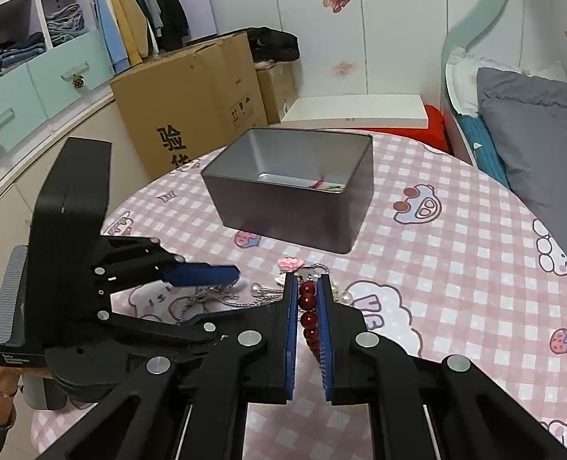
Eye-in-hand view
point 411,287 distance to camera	0.21 m
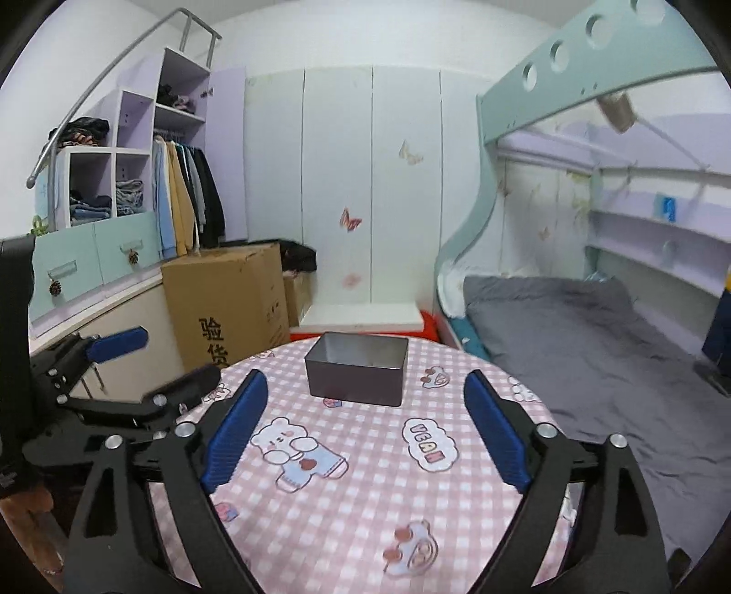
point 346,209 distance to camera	1.52 m
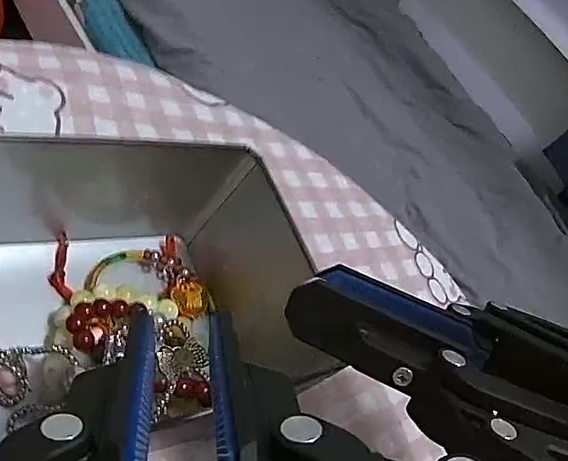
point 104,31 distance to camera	0.78 m
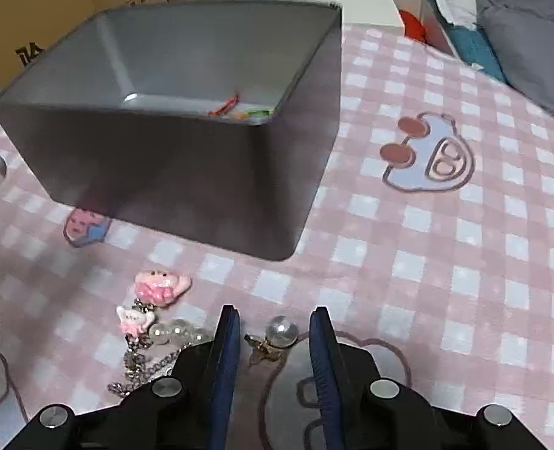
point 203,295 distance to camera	0.14 m
